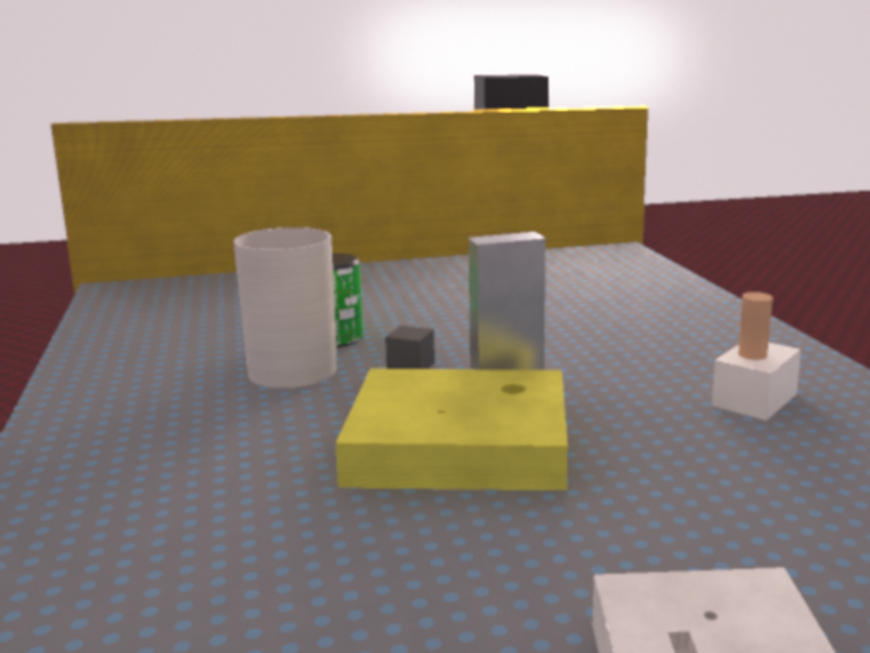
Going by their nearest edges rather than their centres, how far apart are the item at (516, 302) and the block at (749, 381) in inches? 7
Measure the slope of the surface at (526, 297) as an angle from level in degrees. 90
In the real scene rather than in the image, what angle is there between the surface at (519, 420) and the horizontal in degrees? 0
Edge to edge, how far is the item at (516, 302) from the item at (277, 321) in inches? 7
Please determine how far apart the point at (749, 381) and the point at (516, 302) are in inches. 10
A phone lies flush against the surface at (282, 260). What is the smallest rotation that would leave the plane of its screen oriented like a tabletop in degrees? 89
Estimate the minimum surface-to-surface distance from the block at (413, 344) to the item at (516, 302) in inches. 3
